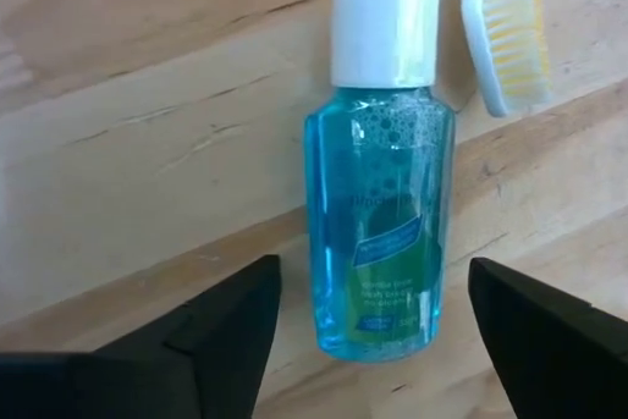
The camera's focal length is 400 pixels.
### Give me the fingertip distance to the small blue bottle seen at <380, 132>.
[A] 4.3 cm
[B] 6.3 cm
[A]

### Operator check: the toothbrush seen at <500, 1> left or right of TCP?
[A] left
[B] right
[B]

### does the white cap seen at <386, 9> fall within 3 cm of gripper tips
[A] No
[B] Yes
[A]

